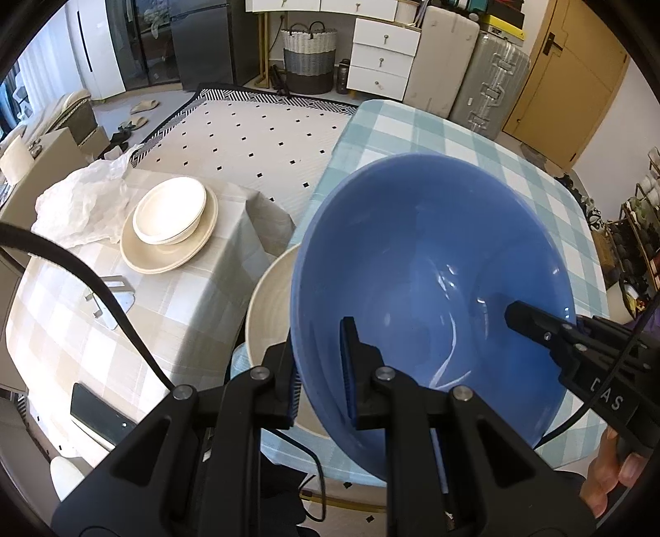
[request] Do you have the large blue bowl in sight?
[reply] yes
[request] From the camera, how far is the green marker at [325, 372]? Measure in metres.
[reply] not in frame
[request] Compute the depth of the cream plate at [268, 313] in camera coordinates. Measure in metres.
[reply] 0.245
